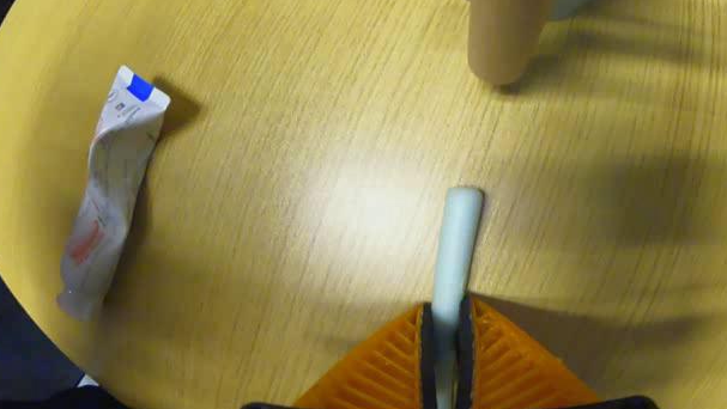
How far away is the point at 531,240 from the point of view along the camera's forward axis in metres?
0.137

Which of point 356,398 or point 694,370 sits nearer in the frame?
point 356,398

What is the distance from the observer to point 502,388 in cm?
8.7

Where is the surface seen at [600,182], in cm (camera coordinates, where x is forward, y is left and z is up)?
(12.9, -9.1, 0.7)

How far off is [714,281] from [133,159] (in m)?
0.282

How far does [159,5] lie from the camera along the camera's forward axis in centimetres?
18.8

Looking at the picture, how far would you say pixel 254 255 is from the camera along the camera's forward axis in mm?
167

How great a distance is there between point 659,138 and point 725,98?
0.157 ft

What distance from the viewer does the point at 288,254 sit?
162 millimetres

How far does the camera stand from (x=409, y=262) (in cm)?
14.9

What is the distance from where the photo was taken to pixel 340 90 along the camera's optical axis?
156mm

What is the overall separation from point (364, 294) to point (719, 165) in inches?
6.56

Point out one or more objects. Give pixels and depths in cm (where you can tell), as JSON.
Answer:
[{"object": "toothpaste", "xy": [111, 187]}, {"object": "toothbrush", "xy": [456, 249], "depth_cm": 13.8}]

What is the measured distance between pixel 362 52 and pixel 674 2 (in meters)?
0.157

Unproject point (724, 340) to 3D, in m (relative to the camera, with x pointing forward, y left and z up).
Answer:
(0.111, -0.160, -0.086)

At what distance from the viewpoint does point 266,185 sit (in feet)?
0.540

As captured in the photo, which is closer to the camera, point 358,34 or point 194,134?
point 358,34
